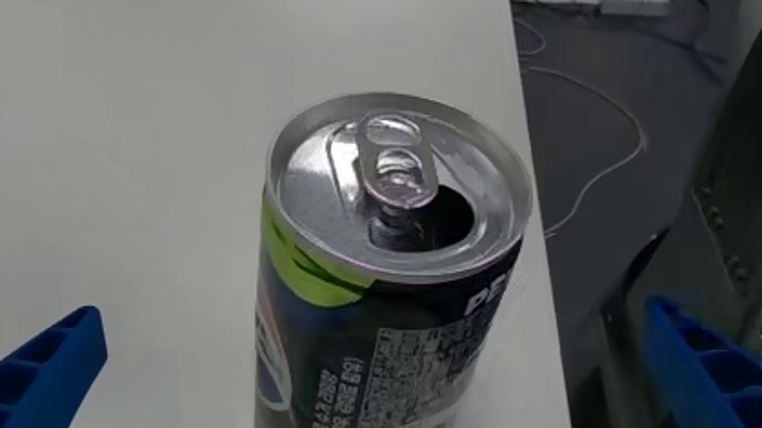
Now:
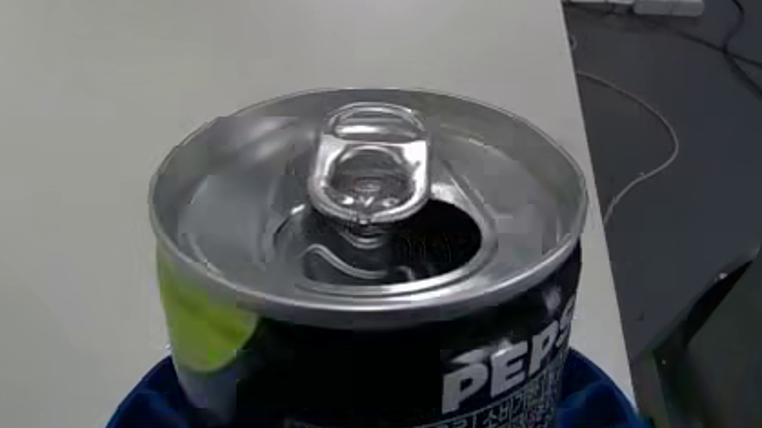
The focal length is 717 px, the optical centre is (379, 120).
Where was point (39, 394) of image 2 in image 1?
[106, 301]
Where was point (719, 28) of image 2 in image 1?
[684, 26]
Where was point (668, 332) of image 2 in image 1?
[612, 289]
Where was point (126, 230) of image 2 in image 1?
[160, 187]
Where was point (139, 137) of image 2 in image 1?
[163, 117]
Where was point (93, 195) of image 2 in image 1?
[131, 162]
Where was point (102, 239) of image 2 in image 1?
[142, 194]
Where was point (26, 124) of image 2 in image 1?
[71, 108]
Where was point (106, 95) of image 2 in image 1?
[133, 85]
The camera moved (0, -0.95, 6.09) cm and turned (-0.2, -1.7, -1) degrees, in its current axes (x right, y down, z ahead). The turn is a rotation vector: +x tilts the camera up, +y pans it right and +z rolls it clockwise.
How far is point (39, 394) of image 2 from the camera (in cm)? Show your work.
Match in image 1: (106, 301)
Lens distortion: small
Corrected for the turn = (106, 301) rotated by (0.2, 1.7, 1) degrees = (127, 292)
Shift in y = 292 - 394 = -102 px
Pixels from centre = 292 - 120 = 172 px
Depth = (focal length · move down - pixels from centre · move ahead) / shift = (717 · (-0.95) - 172 · 6.09) / (-102) = (-681.15 - 1047.48) / (-102) = -1728.63 / (-102) = 16.9 cm
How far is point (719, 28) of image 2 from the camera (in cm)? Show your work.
Match in image 1: (684, 26)
Lens distortion: small
Corrected for the turn = (684, 26) rotated by (0.2, 1.7, 1) degrees = (711, 28)
Shift in x = 711 - 719 = -8 px, too small to triangulate
Estimated depth ≈ 209.1 cm
